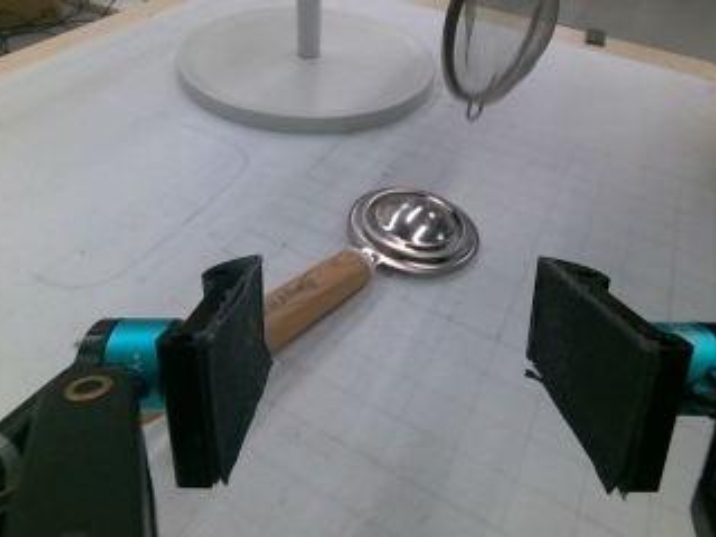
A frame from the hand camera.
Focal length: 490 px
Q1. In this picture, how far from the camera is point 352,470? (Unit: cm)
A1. Looks like 18.1 cm.

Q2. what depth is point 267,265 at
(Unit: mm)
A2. It's roughly 250 mm from the lens.

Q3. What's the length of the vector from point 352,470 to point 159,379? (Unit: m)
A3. They're about 0.127 m apart.

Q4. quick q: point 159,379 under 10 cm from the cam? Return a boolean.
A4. True

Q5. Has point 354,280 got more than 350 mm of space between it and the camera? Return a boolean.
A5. False

